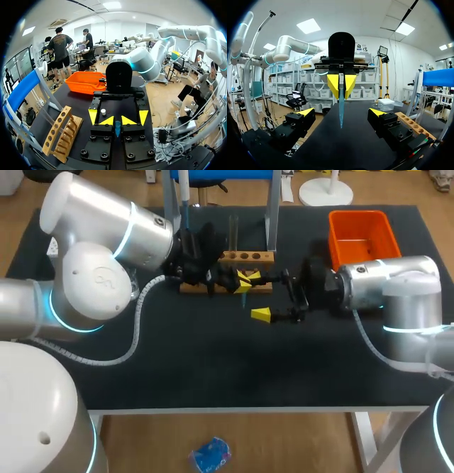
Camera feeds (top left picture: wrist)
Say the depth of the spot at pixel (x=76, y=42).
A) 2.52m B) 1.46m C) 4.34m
C) 4.34m
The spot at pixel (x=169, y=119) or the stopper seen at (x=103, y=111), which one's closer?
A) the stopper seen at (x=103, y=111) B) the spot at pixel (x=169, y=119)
A) the stopper seen at (x=103, y=111)
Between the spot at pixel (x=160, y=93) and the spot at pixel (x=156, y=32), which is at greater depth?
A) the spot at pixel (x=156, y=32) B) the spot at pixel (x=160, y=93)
A) the spot at pixel (x=156, y=32)
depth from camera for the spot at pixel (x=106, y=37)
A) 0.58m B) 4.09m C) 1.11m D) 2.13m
B) 4.09m
